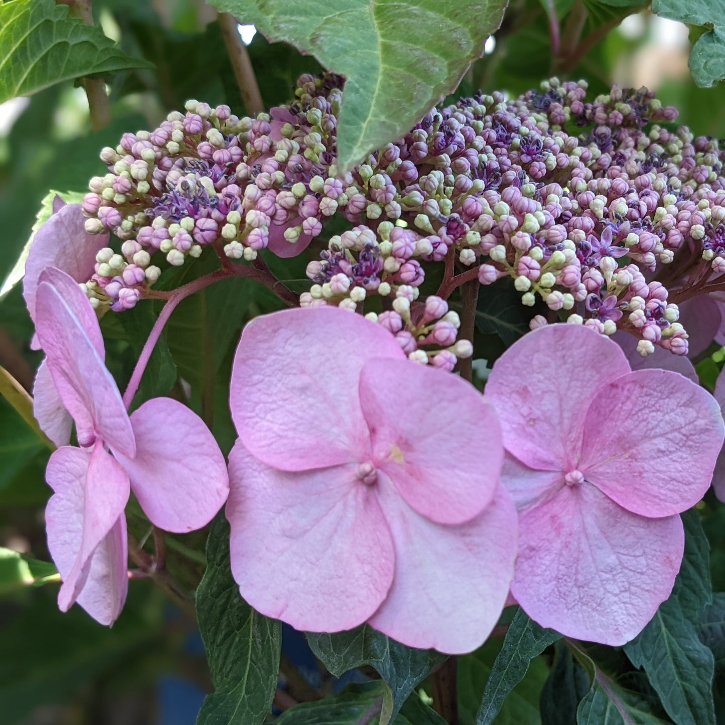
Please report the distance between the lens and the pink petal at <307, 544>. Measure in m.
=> About 0.152 metres
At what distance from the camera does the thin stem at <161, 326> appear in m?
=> About 0.167 metres
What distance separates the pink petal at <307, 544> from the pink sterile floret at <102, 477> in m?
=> About 0.029 metres
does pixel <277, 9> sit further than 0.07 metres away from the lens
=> Yep
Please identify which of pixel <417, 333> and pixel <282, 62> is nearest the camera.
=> Pixel <417, 333>
